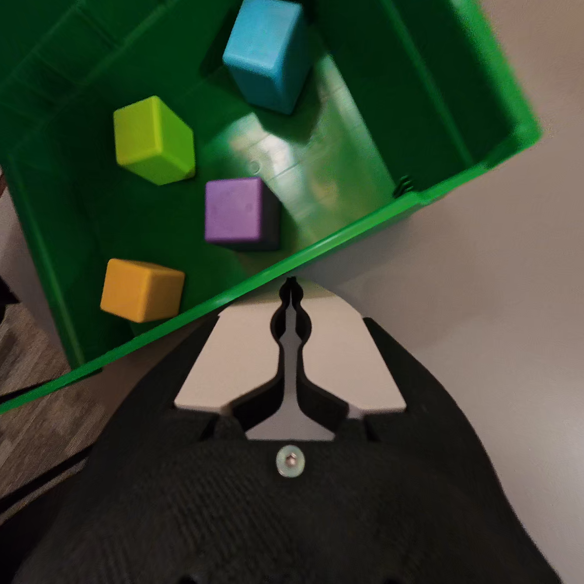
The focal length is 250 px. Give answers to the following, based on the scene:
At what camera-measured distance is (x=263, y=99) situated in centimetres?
17.8

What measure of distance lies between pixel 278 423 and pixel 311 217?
17.0 cm

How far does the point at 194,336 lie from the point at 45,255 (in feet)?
0.651

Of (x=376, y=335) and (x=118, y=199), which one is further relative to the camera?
(x=118, y=199)

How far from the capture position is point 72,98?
18.6cm

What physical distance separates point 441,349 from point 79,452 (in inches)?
43.55

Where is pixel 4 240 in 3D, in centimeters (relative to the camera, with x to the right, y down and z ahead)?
(-33.7, -6.0, 28.7)

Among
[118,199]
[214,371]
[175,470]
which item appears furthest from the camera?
[118,199]

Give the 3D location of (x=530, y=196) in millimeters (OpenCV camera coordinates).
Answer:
(151, -61, 156)

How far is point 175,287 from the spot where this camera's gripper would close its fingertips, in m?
0.111

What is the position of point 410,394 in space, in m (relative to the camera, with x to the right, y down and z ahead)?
(0.033, 0.029, 0.069)

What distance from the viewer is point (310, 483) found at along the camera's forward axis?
0.155 ft

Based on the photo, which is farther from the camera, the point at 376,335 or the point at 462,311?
the point at 462,311

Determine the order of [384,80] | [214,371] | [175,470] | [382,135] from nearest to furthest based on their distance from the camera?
[175,470], [214,371], [384,80], [382,135]

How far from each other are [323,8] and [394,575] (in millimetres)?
260

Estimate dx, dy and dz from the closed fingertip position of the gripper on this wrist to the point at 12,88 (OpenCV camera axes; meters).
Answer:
(-0.192, -0.134, 0.023)

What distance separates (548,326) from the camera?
0.155m

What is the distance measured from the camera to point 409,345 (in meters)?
0.177

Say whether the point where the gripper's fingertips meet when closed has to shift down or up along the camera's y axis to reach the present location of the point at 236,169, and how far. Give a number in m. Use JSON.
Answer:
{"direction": "up", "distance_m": 0.094}

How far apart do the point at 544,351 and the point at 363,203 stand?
0.151 m

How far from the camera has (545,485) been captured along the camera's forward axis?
157mm

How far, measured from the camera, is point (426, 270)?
17.3 centimetres

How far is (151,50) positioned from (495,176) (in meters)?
0.254

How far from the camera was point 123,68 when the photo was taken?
179 mm

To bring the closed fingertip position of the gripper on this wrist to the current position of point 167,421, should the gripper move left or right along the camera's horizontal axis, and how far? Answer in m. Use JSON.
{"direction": "left", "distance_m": 0.031}

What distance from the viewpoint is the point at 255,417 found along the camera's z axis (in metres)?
0.072

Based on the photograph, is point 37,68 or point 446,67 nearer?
point 446,67
